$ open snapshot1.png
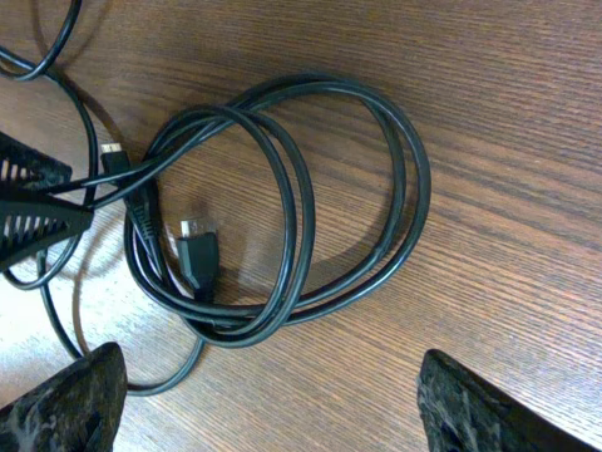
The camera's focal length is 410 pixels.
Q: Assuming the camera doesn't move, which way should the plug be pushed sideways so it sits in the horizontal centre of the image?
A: right
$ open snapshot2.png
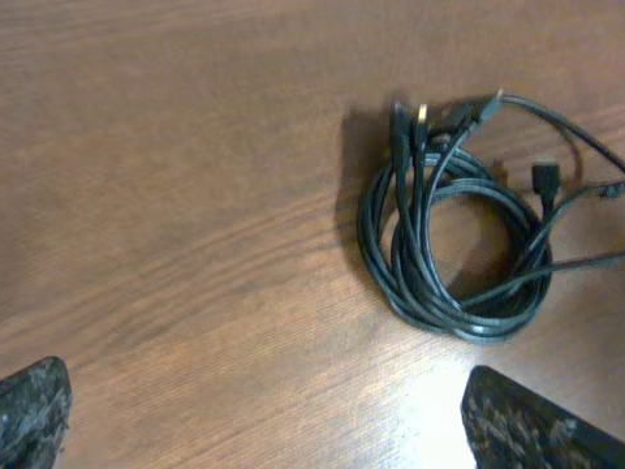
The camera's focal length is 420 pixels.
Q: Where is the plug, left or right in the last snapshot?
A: right
